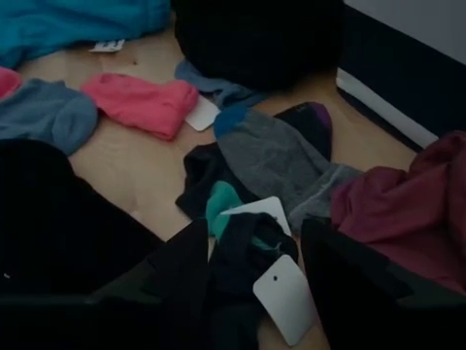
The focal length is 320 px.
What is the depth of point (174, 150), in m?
0.307
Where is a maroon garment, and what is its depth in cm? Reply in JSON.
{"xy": [442, 214], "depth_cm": 22.0}
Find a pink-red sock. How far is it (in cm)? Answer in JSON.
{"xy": [149, 106], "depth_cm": 31.7}
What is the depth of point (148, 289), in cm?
6.0
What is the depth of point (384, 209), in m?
0.230
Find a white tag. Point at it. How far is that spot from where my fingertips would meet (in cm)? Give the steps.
Where the fingertips would meet: pixel (255, 229), depth ≈ 10.9 cm
White tag: pixel (281, 287), depth ≈ 20.3 cm
Ahead = object depth − fingertip depth = 20.3 − 10.9 = 9.4 cm
Right of the fingertips ≈ 2.6 cm
Down from the fingertips ≈ 5.3 cm
Total distance = √(ahead² + right² + down²) = √(9.4² + 2.6² + 5.3²) = 11.1 cm
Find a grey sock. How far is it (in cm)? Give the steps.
Pixel: (276, 163)
Edge pixels: (214, 128), (329, 202)
Apparent size = √((329 − 214)² + (202 − 128)²) = 137 px
Real size ≈ 12.0 cm
Depth = focal length × real size ÷ apparent size = 320 × 12.0 ÷ 137 = 28.0 cm
